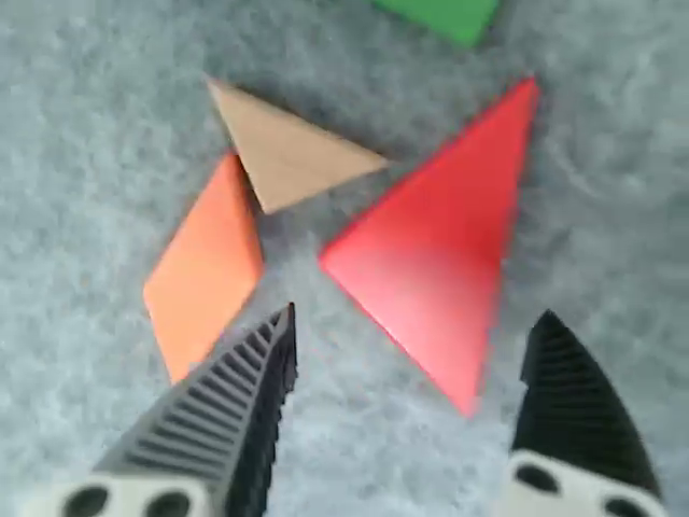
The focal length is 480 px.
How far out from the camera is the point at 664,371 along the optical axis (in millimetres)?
146

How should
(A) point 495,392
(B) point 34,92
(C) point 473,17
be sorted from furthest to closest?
(A) point 495,392 → (B) point 34,92 → (C) point 473,17

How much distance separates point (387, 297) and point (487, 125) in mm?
50

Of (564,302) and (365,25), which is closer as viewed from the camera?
(365,25)

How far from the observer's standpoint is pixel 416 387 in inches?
6.03

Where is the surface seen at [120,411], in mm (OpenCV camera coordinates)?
(-74, 51, 163)

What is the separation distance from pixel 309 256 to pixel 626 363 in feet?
0.327

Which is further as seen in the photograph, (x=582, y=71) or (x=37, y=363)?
(x=37, y=363)

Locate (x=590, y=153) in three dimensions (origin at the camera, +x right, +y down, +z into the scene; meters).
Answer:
(0.063, -0.027, 0.124)

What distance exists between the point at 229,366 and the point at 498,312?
0.263 ft

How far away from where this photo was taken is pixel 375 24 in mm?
116

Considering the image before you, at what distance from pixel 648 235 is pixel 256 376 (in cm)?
10.9

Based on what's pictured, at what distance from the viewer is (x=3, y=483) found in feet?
0.587

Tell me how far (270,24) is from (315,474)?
14.1 cm

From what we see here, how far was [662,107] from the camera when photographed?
0.391ft

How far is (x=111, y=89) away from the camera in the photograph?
125mm

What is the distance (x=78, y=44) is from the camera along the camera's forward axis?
0.121 m

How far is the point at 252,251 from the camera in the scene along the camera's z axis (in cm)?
13.0

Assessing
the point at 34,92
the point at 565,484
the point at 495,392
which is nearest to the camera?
the point at 565,484

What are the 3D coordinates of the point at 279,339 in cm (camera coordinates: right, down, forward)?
(-1.4, 1.8, 10.9)

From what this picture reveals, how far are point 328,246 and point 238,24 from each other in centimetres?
5.9

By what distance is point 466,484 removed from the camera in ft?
0.549
